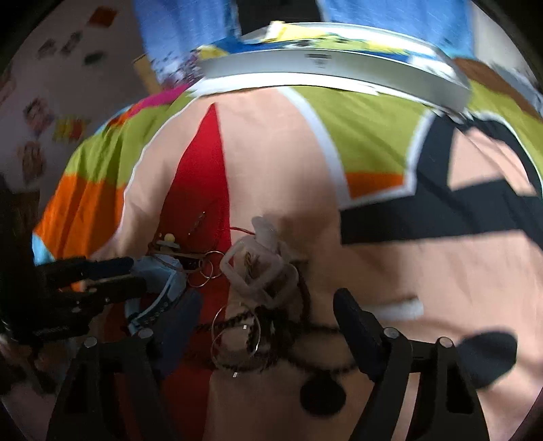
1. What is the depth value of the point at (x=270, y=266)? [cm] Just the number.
13.9
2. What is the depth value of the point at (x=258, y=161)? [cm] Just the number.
19.5
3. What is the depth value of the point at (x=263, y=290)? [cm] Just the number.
14.2
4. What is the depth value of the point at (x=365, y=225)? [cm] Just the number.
15.5
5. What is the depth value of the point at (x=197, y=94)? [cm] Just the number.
22.5
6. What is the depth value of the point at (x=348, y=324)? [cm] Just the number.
8.9
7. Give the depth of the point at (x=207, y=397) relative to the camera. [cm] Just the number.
10.7
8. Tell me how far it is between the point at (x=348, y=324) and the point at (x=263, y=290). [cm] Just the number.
6.8
